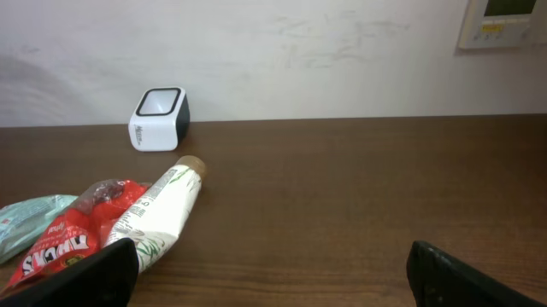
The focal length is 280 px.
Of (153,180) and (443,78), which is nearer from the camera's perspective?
(153,180)

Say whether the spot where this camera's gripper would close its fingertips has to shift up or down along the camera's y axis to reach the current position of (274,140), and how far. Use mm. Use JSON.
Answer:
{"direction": "up", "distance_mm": 59}

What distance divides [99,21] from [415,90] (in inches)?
26.20

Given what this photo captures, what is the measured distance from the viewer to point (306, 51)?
0.558m

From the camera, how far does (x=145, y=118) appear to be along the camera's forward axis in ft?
1.653

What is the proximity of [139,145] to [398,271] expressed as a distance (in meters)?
0.464

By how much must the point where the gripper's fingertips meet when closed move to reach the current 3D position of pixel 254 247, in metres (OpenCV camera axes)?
(-0.019, 0.073, 0.217)

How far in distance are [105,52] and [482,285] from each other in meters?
0.692

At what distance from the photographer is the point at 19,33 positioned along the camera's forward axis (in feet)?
1.861

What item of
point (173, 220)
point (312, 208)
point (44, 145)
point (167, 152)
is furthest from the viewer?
point (44, 145)

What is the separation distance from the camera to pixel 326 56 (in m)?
0.562

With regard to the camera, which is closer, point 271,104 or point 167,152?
point 167,152

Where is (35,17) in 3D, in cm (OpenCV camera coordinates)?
(-47.0, -27.0, 54.9)

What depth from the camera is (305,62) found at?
0.570 m

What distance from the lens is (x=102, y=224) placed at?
0.318 metres

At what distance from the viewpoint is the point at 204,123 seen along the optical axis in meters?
0.637

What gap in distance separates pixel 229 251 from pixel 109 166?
0.307 m

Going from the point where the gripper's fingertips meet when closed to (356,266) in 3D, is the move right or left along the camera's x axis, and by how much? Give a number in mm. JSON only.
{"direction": "right", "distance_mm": 89}

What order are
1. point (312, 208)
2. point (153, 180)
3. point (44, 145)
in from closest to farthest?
point (312, 208) → point (153, 180) → point (44, 145)

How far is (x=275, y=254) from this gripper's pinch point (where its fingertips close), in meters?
0.222

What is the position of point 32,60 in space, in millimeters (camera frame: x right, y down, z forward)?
(-515, -198, 594)

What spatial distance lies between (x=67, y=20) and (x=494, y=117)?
0.913 meters

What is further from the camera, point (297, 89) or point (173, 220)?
point (297, 89)

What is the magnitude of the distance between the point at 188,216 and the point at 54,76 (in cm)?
52.9

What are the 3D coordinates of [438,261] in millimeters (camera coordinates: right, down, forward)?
(48, 31, 78)

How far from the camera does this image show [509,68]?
558 millimetres

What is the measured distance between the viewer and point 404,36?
53.6 centimetres
